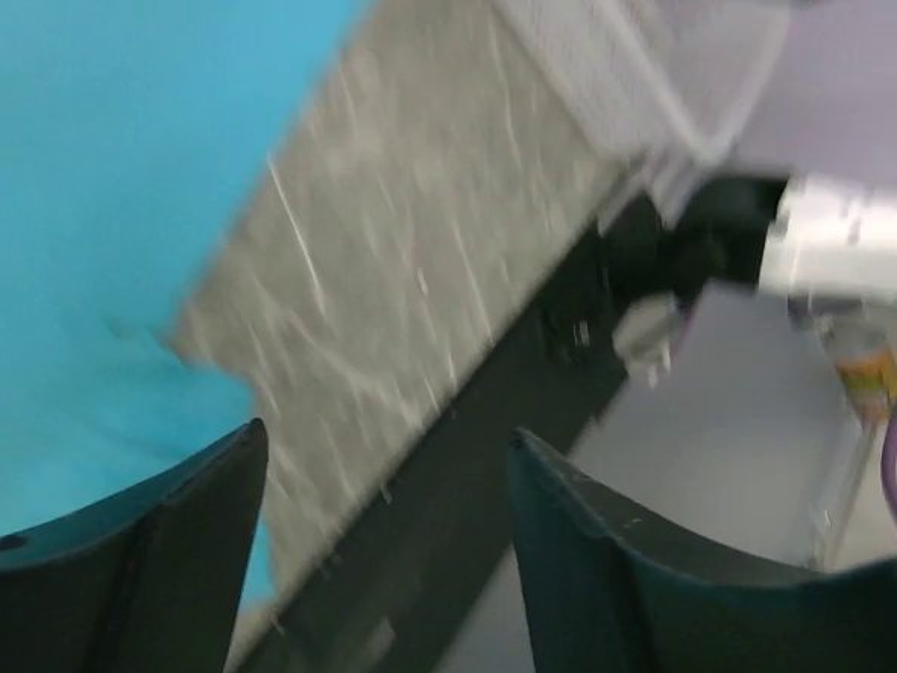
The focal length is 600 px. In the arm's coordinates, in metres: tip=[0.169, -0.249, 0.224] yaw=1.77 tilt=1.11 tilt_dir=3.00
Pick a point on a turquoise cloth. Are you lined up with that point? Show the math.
Turquoise cloth: pixel (102, 132)
Where the gripper would land if it went straight down: (181, 438)
Offset right in the picture ≈ -0.052 m
Offset up in the picture ≈ 0.161 m
Picture right, in the arm's axes = (cos(yaw), sin(yaw)) = (cos(1.77), sin(1.77)) = (-0.198, 0.980)
Picture up, in the arm's axes = (-sin(yaw), cos(yaw)) = (-0.980, -0.198)
Move = offset right × picture right + offset up × picture up = -0.052 × (-0.198, 0.980) + 0.161 × (-0.980, -0.198) = (-0.147, -0.083) m
Target = tip + move = (0.169, -0.249) + (-0.147, -0.083) = (0.022, -0.332) m
Length of the move = √((-0.147)² + (-0.083)²) = 0.169 m
Lined up (within 0.02 m)? 0.169 ≥ 0.02, so no
